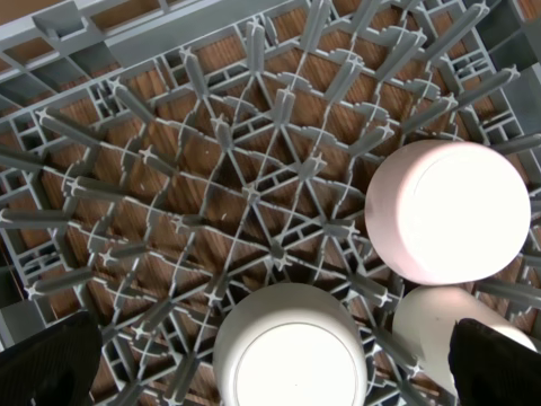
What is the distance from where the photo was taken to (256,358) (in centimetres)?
23.9

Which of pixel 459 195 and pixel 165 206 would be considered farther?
pixel 165 206

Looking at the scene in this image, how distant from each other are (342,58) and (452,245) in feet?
0.62

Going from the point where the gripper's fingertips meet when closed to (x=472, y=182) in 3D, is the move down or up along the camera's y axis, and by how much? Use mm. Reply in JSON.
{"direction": "up", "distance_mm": 48}

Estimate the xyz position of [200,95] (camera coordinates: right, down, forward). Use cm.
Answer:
(-6.0, -9.2, 31.4)

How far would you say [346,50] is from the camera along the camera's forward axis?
0.32 m

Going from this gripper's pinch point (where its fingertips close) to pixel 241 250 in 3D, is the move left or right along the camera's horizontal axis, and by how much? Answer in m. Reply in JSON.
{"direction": "left", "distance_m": 0.026}

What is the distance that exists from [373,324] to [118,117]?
29.0cm

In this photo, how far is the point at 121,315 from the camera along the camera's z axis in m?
0.32

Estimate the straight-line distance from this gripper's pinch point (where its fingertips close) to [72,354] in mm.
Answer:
47

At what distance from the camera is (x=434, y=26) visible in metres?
0.34

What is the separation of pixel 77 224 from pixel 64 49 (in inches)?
5.45

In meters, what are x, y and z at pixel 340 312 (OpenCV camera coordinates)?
(0.052, 0.081, 0.267)

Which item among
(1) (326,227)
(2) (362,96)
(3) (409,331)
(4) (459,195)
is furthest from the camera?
(2) (362,96)

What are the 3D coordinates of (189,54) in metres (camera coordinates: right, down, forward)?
(-0.055, -0.101, 0.250)

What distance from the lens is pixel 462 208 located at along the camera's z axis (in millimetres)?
249

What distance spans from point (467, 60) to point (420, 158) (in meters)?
0.15

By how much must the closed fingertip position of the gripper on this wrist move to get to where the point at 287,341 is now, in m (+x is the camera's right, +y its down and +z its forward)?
(0.011, 0.057, 0.145)

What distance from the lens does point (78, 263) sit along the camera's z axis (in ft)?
1.07

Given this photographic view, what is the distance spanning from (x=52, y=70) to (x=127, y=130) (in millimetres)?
72

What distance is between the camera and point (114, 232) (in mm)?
330

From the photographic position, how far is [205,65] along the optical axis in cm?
34.3

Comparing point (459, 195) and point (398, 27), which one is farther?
point (398, 27)

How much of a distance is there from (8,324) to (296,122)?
28.3cm

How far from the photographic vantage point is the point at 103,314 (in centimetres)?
32.1

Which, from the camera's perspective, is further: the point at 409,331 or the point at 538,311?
the point at 538,311

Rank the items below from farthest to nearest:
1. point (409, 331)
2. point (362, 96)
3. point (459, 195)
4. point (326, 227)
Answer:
point (362, 96) → point (326, 227) → point (409, 331) → point (459, 195)
